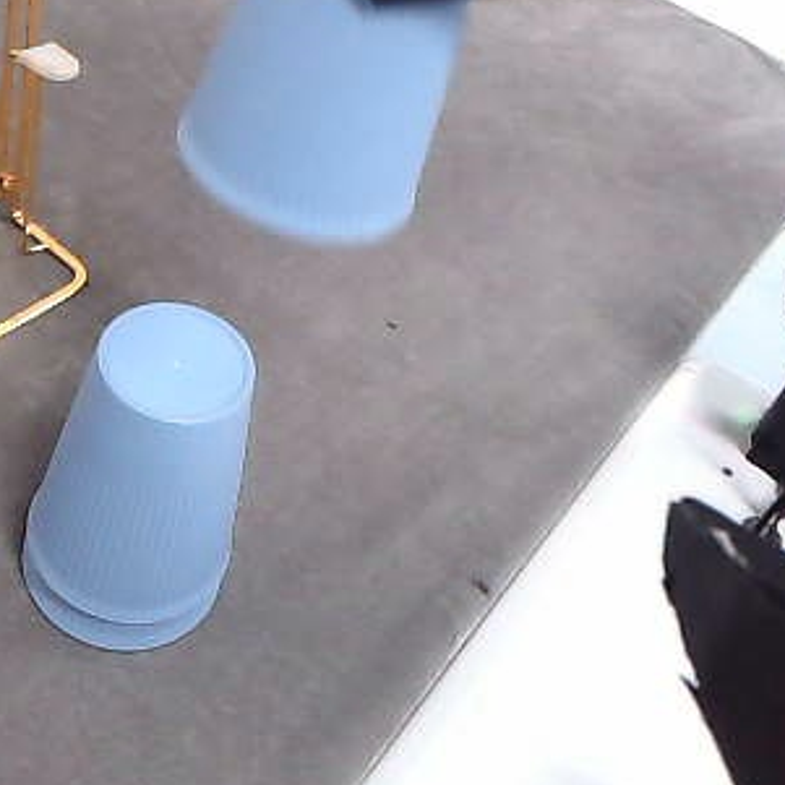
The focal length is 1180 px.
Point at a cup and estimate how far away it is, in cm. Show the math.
Location: (136, 502)
Opposite edges: (53, 457), (235, 494)
Span in the image = sqrt((235 - 53)**2 + (494 - 457)**2) = 186 px
Real span ~ 6.9 cm
Depth = focal length * real span / span in the image = 1180 * 6.9 / 186 = 43.8 cm
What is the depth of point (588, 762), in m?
0.487
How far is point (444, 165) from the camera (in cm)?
76.9
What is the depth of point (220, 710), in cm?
46.3
